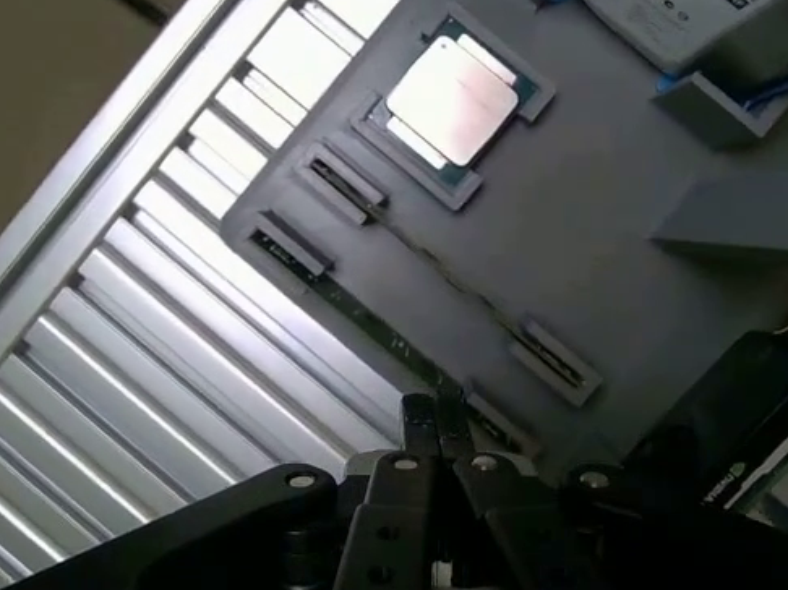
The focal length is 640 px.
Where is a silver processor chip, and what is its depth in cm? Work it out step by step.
Location: (453, 99)
Endpoints: (412, 68), (493, 135)
Size in the image = √((493 − 412)² + (135 − 68)²) = 105 px
True size ≈ 4.2 cm
Depth = focal length × true size / size in the image = 640 × 4.2 / 105 = 25.6 cm
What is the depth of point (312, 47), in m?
0.279
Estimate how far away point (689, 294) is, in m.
0.263
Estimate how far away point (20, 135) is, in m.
1.168
